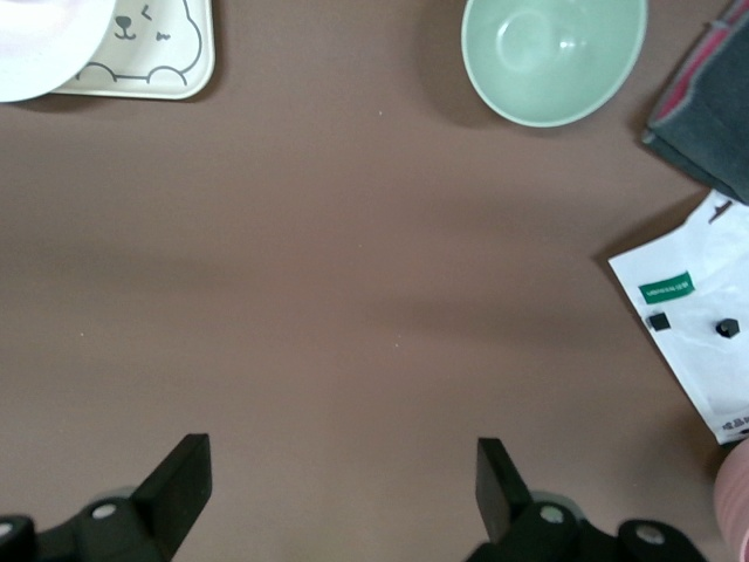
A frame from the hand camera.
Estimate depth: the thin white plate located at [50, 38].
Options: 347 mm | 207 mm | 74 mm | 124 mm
347 mm
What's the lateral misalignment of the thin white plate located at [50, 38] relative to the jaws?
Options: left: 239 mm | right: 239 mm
left: 239 mm
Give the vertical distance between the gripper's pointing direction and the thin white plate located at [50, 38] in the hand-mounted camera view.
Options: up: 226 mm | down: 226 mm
up: 226 mm
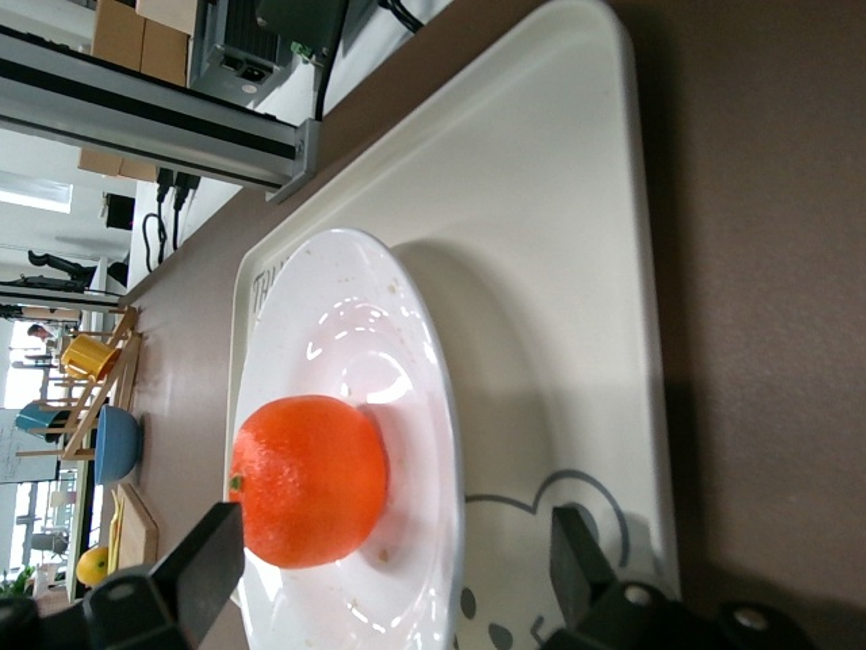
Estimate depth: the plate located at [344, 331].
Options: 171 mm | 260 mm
260 mm
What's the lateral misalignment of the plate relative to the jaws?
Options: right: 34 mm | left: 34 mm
left: 34 mm
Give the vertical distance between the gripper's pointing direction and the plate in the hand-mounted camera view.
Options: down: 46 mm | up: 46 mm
up: 46 mm
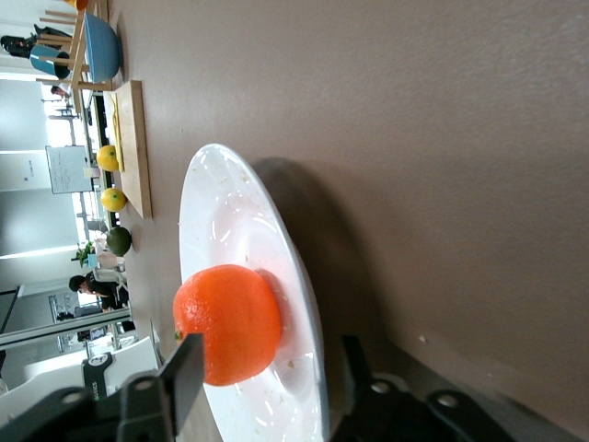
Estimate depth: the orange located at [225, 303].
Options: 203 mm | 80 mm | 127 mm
203 mm
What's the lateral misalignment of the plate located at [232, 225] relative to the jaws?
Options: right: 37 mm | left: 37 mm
left: 37 mm
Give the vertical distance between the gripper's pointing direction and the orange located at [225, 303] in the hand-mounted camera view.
Up: 9 mm.
